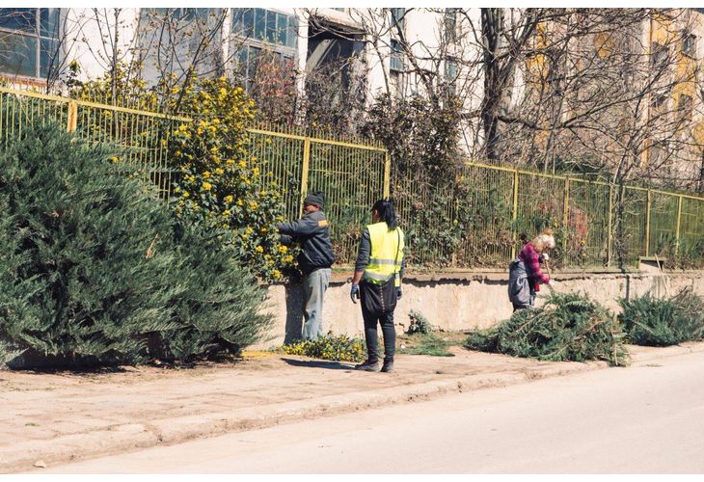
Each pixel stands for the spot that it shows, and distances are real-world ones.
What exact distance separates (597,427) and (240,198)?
5.86 metres

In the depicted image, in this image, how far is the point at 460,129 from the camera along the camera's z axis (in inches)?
683

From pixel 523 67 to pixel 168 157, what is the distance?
13.9 m

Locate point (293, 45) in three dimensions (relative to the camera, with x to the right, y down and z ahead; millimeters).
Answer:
(-1467, -4912, 26438)

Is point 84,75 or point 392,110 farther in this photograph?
point 84,75

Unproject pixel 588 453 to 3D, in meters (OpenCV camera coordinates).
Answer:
(1.72, 1.55, 7.64)

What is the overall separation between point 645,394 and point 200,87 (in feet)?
24.1

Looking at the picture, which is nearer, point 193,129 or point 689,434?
point 689,434

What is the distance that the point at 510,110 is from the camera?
24.2 metres

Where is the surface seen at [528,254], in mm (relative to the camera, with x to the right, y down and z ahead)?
(2638, 208, 15672)

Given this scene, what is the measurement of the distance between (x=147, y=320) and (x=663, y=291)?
16523mm

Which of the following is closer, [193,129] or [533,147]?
[193,129]

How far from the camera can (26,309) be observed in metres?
10.1

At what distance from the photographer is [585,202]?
864 inches

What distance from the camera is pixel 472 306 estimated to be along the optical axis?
17891 mm

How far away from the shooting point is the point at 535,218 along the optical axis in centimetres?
2016

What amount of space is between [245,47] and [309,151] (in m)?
10.1

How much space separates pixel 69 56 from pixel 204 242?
10806 millimetres

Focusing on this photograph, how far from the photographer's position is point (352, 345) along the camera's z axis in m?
13.0

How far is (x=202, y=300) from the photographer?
1159 cm

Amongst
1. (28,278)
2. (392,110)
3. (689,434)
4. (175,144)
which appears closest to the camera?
(689,434)

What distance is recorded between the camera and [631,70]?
22.5m

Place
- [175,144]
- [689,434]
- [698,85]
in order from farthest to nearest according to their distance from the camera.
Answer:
[698,85], [175,144], [689,434]
